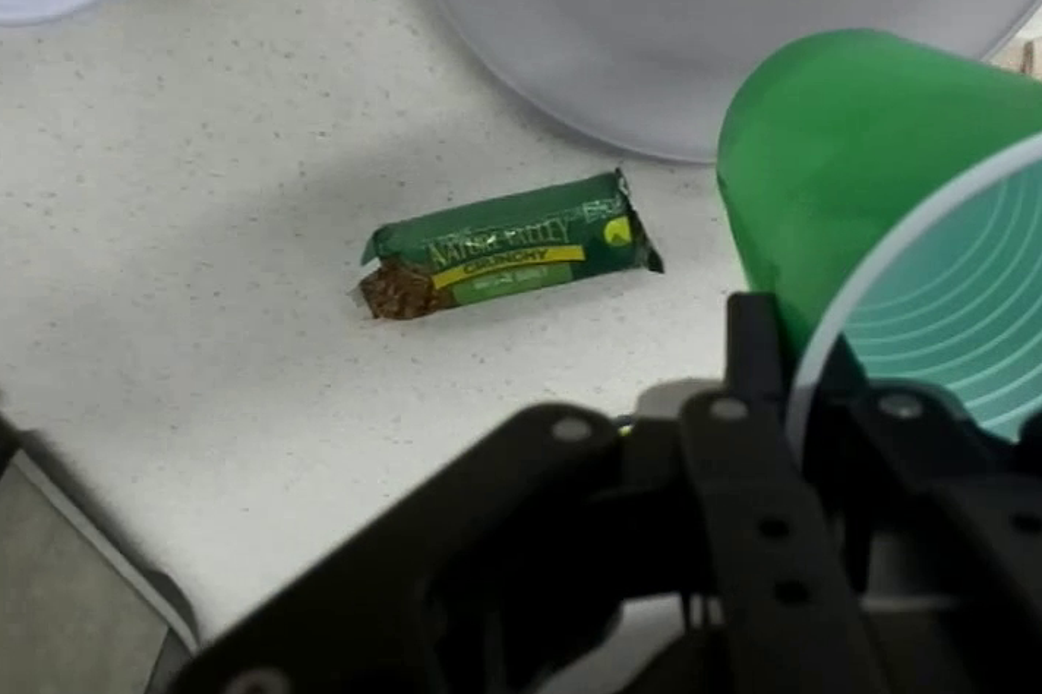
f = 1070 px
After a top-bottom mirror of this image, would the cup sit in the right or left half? right
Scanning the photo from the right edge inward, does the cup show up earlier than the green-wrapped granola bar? yes
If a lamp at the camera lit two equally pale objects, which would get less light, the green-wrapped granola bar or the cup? the green-wrapped granola bar
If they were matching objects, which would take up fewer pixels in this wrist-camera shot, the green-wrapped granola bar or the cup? the green-wrapped granola bar
